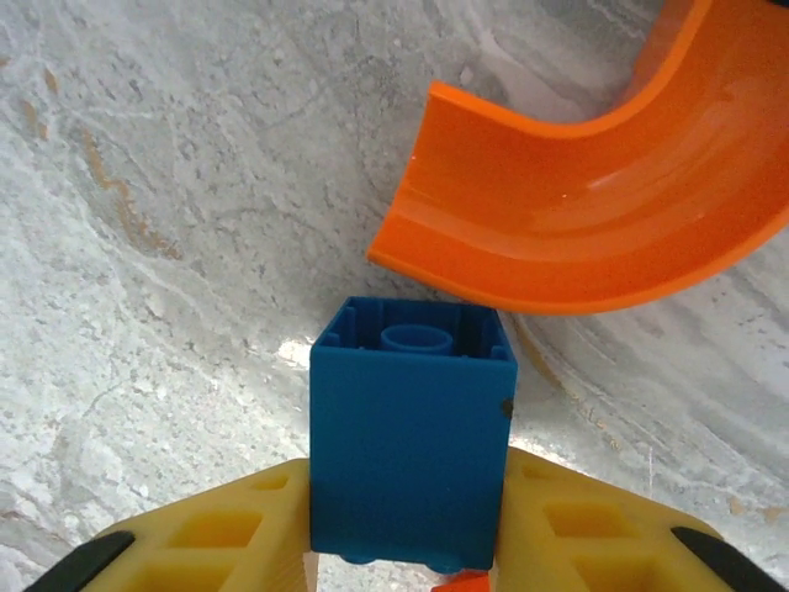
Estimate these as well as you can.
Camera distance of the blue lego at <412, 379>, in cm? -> 7.4 cm
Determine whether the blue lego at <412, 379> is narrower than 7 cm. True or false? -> true
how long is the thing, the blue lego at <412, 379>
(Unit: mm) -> 48 mm
